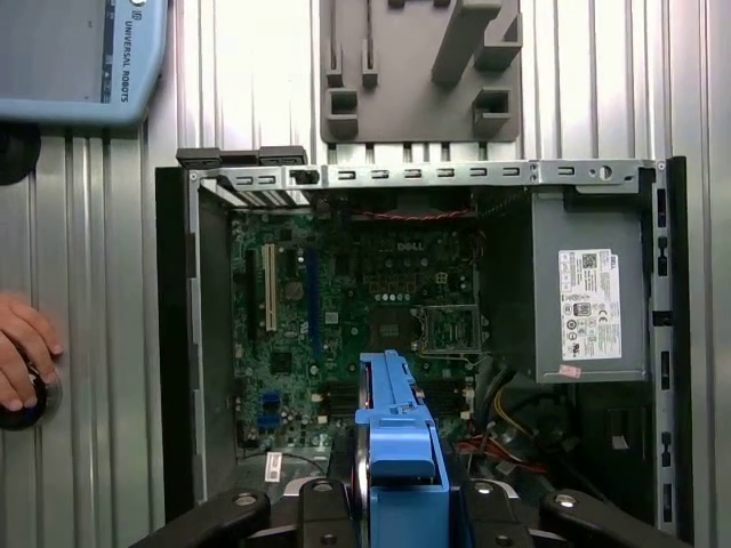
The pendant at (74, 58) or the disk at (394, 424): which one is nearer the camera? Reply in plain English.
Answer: Of the pendant at (74, 58) and the disk at (394, 424), the lower depth value goes to the disk.
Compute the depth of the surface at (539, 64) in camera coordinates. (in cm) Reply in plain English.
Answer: From the viewpoint of this photo, the surface at (539, 64) is 47.9 cm away.
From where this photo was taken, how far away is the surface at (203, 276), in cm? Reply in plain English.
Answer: In this image, the depth of the surface at (203, 276) is roughly 32.5 cm.
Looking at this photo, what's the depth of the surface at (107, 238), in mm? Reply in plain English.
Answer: Relative to the camera, the surface at (107, 238) sits at a depth of 474 mm.
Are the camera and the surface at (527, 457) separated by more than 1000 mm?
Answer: No.
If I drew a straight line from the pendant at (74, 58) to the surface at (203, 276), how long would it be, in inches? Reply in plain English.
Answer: distance from the pendant at (74, 58) to the surface at (203, 276) is roughly 11.8 in
